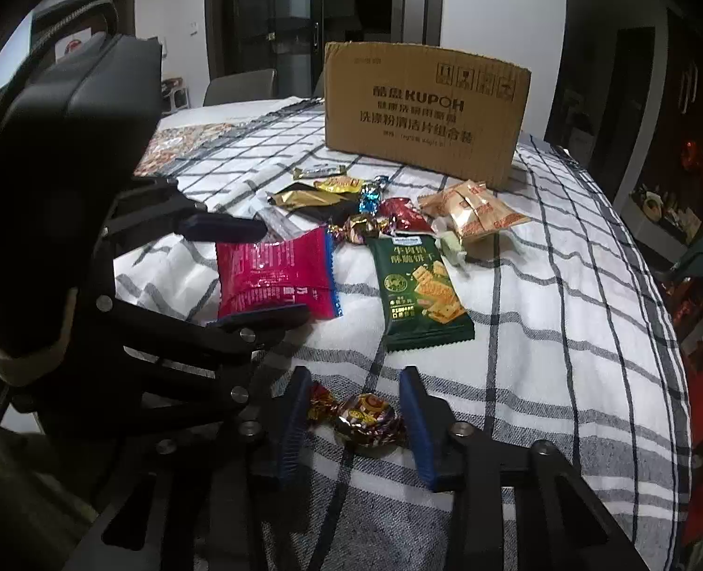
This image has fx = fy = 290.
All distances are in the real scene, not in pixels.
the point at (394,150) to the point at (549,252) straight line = 0.211 meters
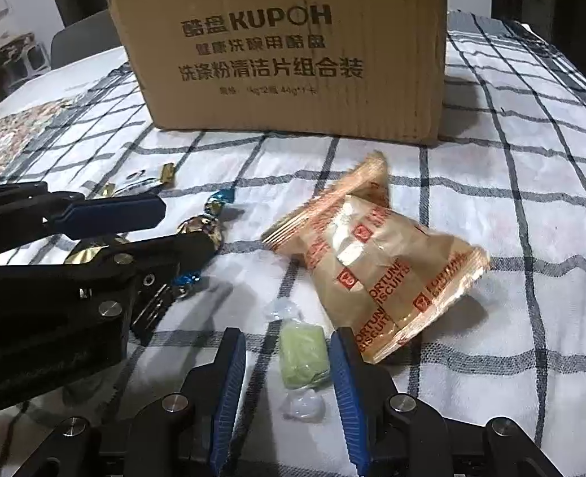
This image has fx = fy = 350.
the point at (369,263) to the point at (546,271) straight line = 0.101 meters
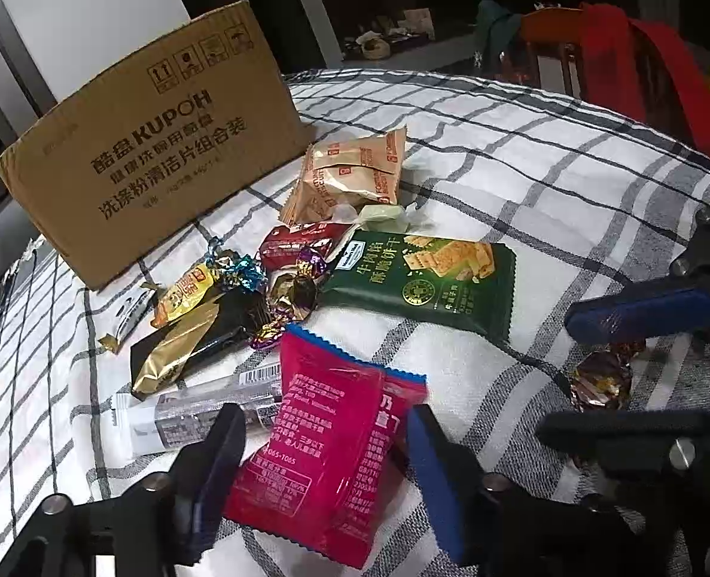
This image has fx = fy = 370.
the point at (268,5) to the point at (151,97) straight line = 3.228 meters
